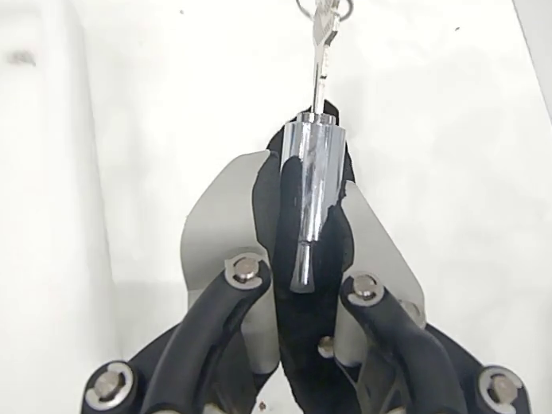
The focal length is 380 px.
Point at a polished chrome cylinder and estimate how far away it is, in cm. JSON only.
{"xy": [312, 138], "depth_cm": 11.1}
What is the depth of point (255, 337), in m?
0.086
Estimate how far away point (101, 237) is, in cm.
23.7
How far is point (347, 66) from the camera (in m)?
0.332
